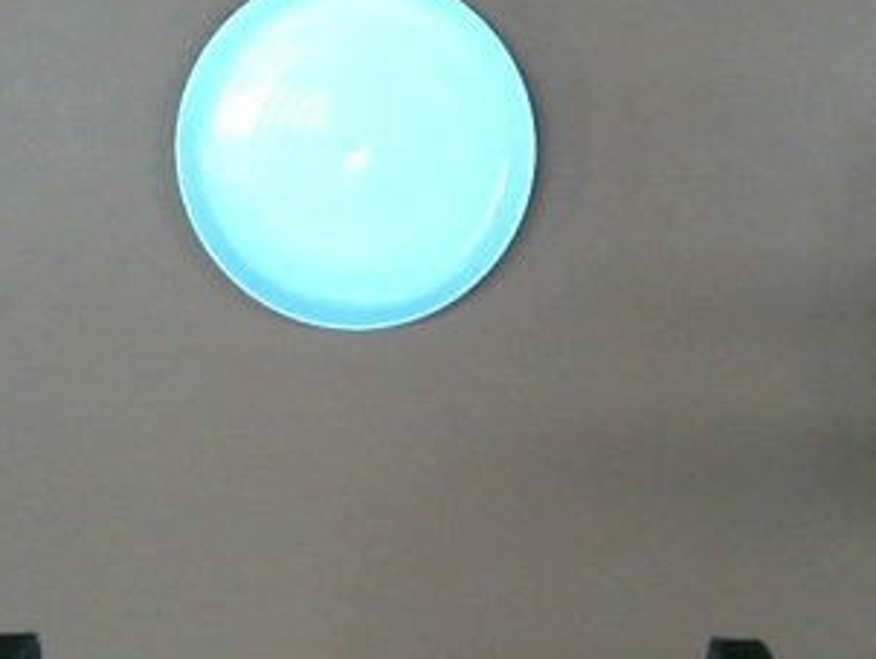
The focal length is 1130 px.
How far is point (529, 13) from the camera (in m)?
0.590
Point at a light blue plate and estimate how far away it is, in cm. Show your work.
Position in the image: (355, 117)
Endpoints: (178, 149), (535, 149)
Apparent span = 535 - 178 = 357 px
Physical span ≈ 18.5 cm
Distance from the camera = focal length × physical span / apparent span = 1130 × 18.5 / 357 = 58.6 cm
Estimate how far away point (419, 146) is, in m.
0.590
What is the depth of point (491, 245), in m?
0.589
